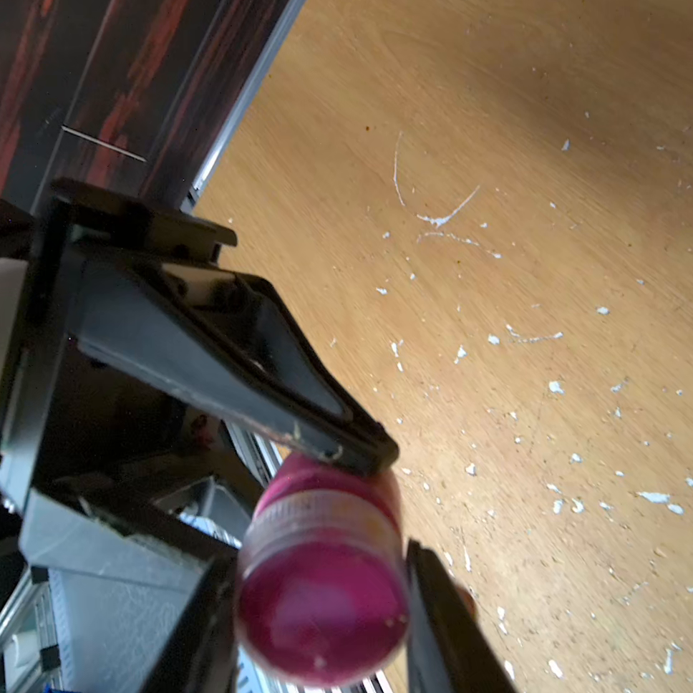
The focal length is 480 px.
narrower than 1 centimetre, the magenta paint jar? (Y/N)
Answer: N
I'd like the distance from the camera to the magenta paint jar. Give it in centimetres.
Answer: 7.9
